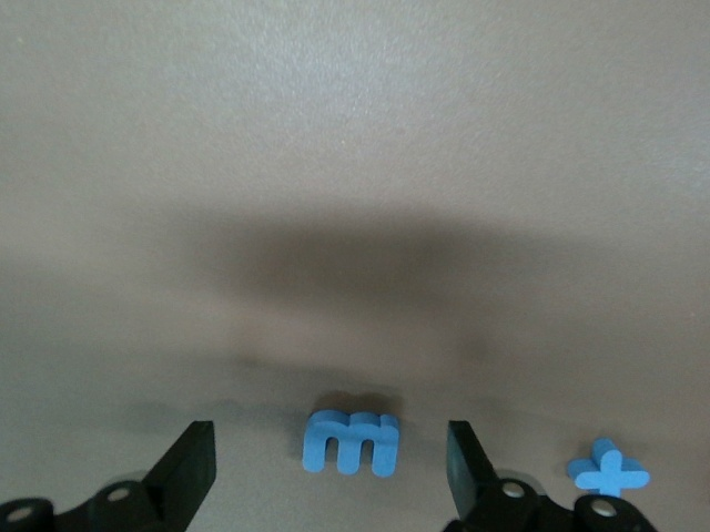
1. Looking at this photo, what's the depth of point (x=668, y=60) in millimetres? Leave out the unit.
137
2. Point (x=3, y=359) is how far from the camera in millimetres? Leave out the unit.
161
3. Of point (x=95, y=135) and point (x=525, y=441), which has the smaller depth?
point (x=95, y=135)
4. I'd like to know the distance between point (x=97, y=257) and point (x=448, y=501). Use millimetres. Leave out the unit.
169
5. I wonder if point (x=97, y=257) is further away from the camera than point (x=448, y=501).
No
